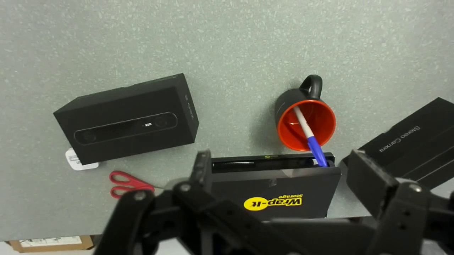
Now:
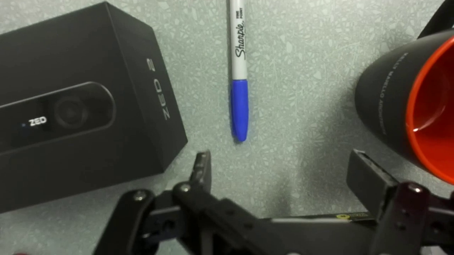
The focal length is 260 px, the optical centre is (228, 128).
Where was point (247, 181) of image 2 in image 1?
[226, 141]
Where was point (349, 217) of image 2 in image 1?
[269, 157]
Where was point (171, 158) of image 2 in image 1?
[195, 136]
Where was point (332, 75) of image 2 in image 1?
[266, 97]
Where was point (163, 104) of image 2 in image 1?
[191, 113]
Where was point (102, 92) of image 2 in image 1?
[172, 115]
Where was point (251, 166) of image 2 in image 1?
[228, 134]
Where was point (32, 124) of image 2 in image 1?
[146, 125]
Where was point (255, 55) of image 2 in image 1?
[231, 87]
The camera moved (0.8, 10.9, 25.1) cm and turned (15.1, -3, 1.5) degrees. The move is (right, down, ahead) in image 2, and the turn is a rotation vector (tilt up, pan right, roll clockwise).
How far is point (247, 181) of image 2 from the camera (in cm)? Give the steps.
Same point in image 1: (226, 141)
Lens distortion: small
Corrected for the turn = (226, 141) rotated by (-15.1, 3, -1.5) degrees = (241, 212)
Shift in y = 212 - 181 = 31 px
Pixels from centre = 212 - 128 = 84 px
Depth = (focal length * move down - pixels from centre * move ahead) / shift = (260 * 10.9 - 84 * 25.1) / 31 = (2834 - 2108.4) / 31 = 725.6 / 31 = 23.4 cm
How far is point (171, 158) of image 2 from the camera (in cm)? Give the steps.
Same point in image 1: (195, 136)
Lens distortion: small
Corrected for the turn = (195, 136) rotated by (-15.1, 3, -1.5) degrees = (209, 207)
Shift in y = 207 - 158 = 49 px
Pixels from centre = 207 - 128 = 79 px
Depth = (focal length * move down - pixels from centre * move ahead) / shift = (260 * 10.9 - 79 * 25.1) / 49 = (2834 - 1982.9) / 49 = 851.1 / 49 = 17.4 cm
